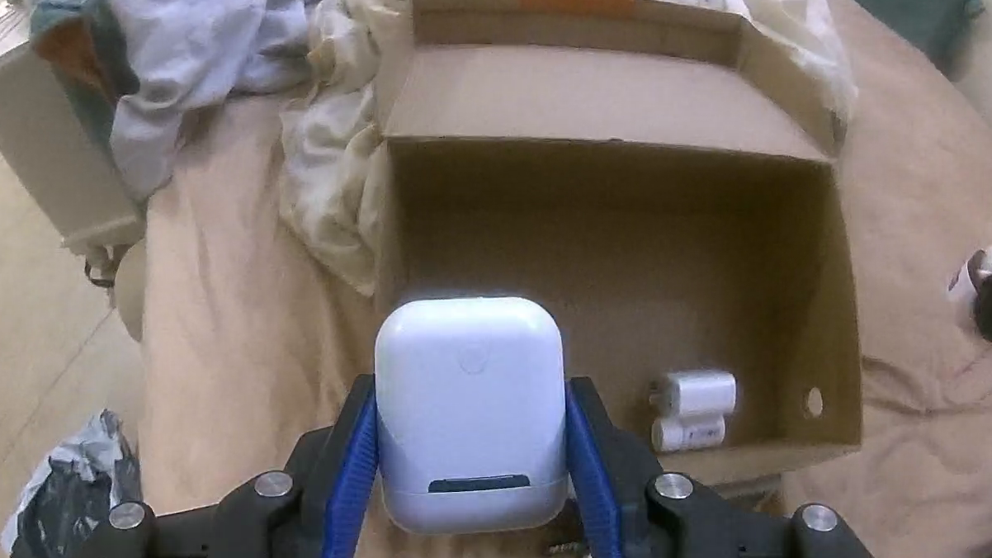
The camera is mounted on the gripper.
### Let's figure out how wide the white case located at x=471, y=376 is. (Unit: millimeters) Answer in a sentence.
A gripper closing on the white case located at x=471, y=376 needs an opening of about 39 mm.

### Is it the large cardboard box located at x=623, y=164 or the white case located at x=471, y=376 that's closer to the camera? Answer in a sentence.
Looking at the large cardboard box located at x=623, y=164 and the white case located at x=471, y=376, what sits nearer the lens is the white case.

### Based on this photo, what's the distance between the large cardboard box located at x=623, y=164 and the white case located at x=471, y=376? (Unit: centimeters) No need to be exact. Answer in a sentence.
Measured point to point, the large cardboard box located at x=623, y=164 and the white case located at x=471, y=376 are 21 cm apart.

